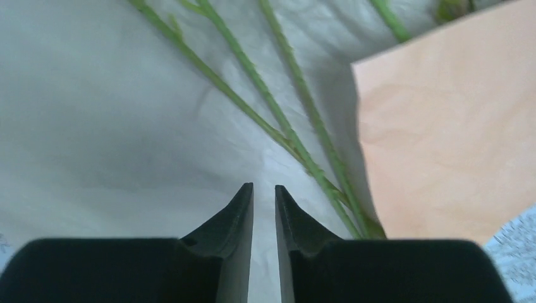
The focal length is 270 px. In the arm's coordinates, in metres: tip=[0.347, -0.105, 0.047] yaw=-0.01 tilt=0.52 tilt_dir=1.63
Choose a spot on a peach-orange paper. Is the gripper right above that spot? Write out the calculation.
Peach-orange paper: pixel (447, 88)
Spot straight below the gripper: (268, 160)
Gap right in the picture ≈ 0.101 m
Gap up in the picture ≈ 0.053 m
Picture right, in the arm's axes = (cos(yaw), sin(yaw)) = (cos(-0.01), sin(-0.01)) = (1.000, -0.010)
Picture up, in the arm's axes = (-sin(yaw), cos(yaw)) = (0.010, 1.000)
Move = gap right × picture right + gap up × picture up = 0.101 × (1.000, -0.010) + 0.053 × (0.010, 1.000) = (0.102, 0.052) m
New position = tip + move = (0.347, -0.105) + (0.102, 0.052) = (0.449, -0.053) m
Distance to move = √(0.102² + 0.052²) = 0.114 m
Lined up (within 0.02 m)? 0.114 ≥ 0.02, so no
